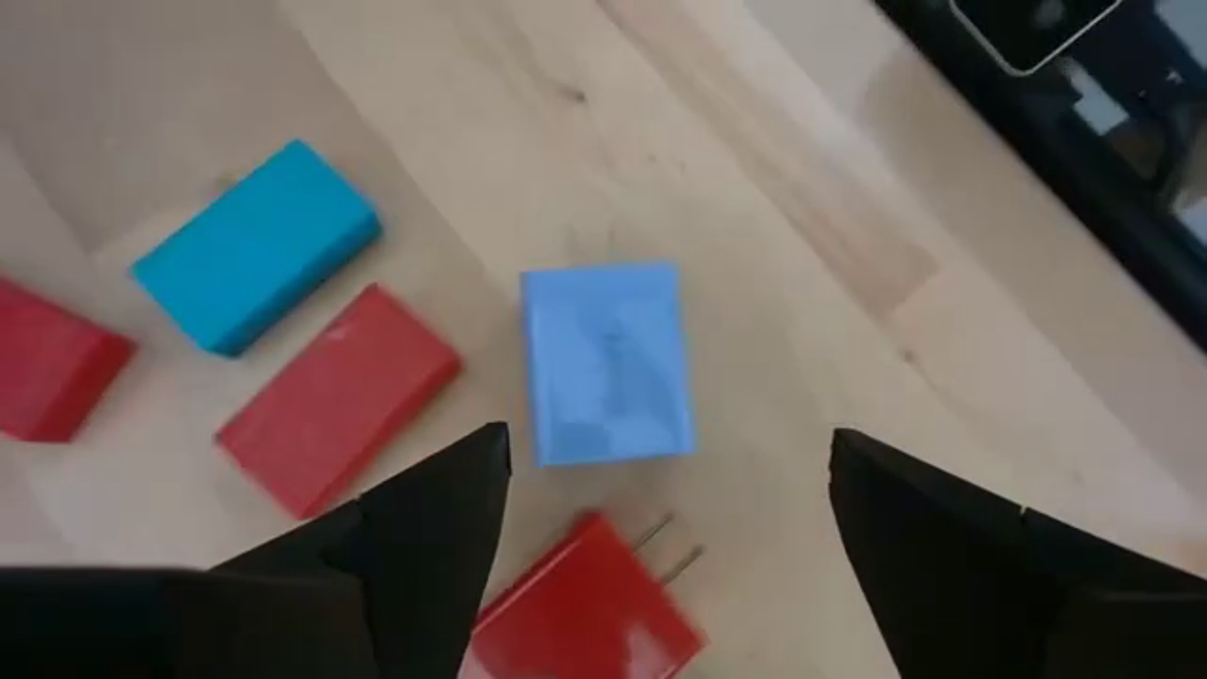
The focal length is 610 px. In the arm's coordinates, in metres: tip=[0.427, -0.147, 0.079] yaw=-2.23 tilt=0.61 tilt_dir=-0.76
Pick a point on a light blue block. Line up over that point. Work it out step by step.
Light blue block: pixel (246, 261)
Spot straight below the gripper: (622, 475)
Error right in the picture ≈ -0.113 m
Error up in the picture ≈ 0.061 m
Picture right, in the arm's axes = (cos(yaw), sin(yaw)) = (cos(-2.23), sin(-2.23)) = (-0.612, -0.790)
Picture up, in the arm's axes = (-sin(yaw), cos(yaw)) = (0.790, -0.612)
Move = error right × picture right + error up × picture up = -0.113 × (-0.612, -0.790) + 0.061 × (0.790, -0.612) = (0.117, 0.052) m
Goal = tip + move = (0.427, -0.147) + (0.117, 0.052) = (0.544, -0.095) m
Length of the move = √(0.117² + 0.052²) = 0.128 m
Lined up before moving (within 0.02 m)? 0.128 ≥ 0.02, so no
